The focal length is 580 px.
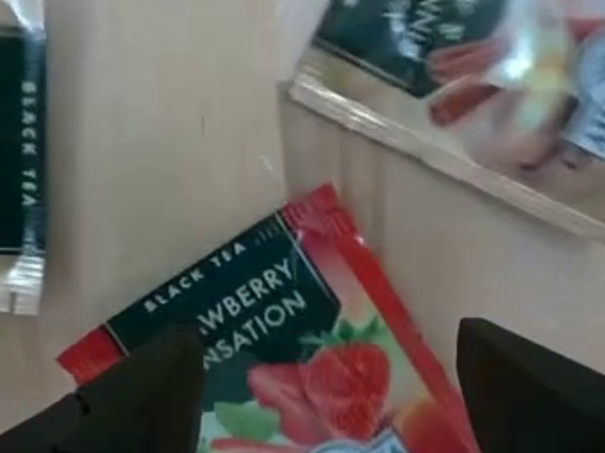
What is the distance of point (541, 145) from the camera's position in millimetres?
118

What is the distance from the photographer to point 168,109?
0.116m

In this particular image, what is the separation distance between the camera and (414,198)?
0.124 m

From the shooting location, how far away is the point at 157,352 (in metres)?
0.088

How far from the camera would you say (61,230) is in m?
0.117

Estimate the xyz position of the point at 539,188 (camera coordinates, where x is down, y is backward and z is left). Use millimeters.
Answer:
(-8, -121, -48)

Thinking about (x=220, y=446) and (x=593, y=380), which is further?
(x=220, y=446)

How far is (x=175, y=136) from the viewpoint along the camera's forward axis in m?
0.117

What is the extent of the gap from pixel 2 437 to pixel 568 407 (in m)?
0.067

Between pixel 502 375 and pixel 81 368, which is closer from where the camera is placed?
pixel 502 375

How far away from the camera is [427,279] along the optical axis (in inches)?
5.02

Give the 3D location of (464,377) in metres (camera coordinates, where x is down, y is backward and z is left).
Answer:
(0.027, -0.104, -0.029)

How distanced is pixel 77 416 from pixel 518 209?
0.097m

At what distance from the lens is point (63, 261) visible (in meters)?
0.118

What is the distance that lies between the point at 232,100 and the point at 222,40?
1.2cm

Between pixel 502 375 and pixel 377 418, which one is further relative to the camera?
pixel 377 418

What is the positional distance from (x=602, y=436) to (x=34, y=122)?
0.104 m
